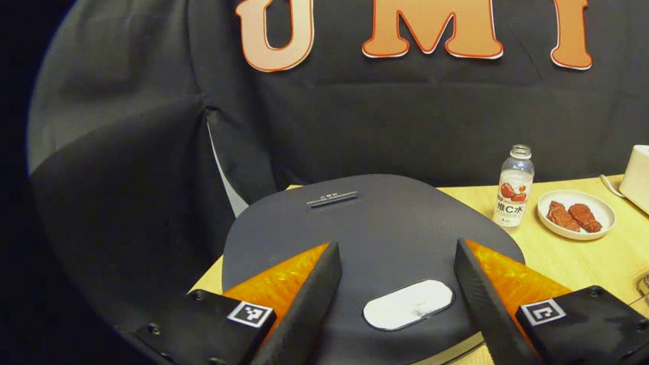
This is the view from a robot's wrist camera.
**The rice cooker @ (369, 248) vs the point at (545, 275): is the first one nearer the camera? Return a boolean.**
True

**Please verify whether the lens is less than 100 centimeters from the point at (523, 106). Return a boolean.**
True

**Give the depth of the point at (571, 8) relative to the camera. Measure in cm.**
Around 23.0 centimeters.

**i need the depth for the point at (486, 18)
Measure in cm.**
Around 37.1 centimeters.

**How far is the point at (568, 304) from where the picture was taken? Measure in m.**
Around 0.047 meters.

